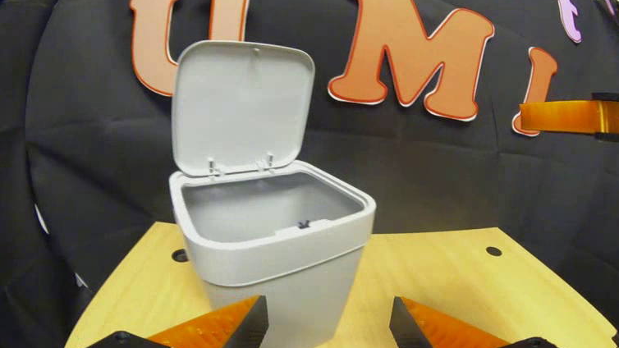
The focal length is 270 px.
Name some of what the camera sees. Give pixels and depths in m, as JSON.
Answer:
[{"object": "wooden table", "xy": [459, 289], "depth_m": 0.467}, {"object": "white desktop bin", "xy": [287, 289], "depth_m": 0.253}]

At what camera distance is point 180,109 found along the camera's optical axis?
307mm

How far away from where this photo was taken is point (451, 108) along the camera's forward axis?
51.6 cm

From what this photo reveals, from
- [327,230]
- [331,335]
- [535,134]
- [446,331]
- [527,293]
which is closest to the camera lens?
[446,331]

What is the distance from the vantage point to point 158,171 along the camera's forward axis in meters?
0.55

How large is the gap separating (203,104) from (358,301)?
1.552 ft

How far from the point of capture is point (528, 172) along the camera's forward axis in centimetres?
62.2

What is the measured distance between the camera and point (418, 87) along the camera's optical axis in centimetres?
49.3

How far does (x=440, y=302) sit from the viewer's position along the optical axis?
43.7 cm

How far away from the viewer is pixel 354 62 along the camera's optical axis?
0.47m

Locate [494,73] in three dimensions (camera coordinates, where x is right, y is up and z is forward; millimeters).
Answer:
(456, 293, 493)

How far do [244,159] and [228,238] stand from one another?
0.509ft

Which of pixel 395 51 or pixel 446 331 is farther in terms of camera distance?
pixel 395 51

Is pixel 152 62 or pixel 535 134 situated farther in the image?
pixel 535 134

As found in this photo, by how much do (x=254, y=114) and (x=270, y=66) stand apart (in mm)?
83

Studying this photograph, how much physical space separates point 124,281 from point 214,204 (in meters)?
0.34

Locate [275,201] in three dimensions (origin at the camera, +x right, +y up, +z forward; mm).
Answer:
(-59, -53, 445)

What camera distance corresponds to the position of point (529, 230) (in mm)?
716
